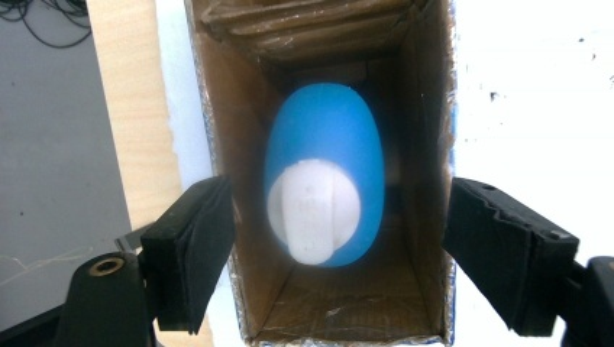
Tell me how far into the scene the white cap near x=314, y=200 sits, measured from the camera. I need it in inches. ~3.9 inches.
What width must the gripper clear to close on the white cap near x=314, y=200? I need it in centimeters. ~3.0 centimeters.
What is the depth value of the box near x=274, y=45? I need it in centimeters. ~19.0 centimeters.
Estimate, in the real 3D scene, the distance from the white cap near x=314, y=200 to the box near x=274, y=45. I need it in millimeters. ~127 millimeters.
